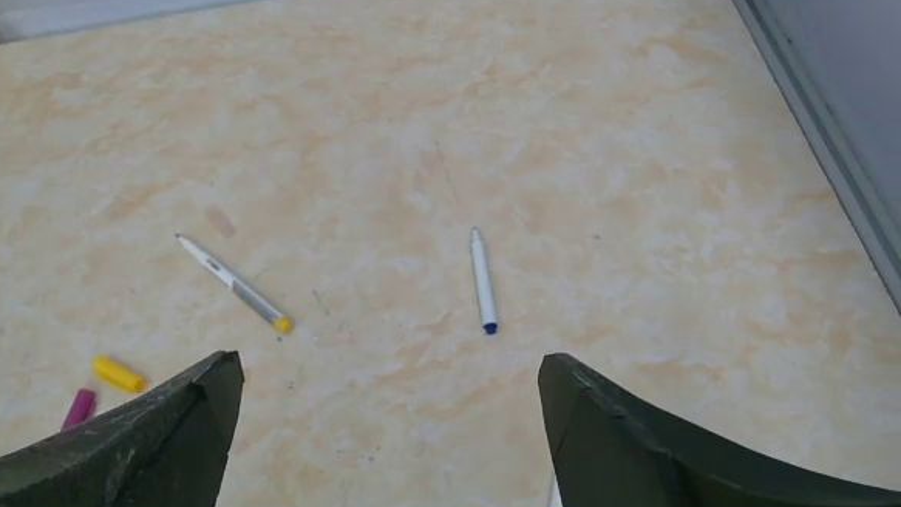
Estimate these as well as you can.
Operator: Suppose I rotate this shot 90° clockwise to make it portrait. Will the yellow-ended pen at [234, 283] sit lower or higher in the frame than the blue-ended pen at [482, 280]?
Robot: Higher
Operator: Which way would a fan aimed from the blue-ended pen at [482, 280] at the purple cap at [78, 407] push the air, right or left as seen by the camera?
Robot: Left
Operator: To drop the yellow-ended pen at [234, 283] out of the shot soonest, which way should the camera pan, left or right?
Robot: Right
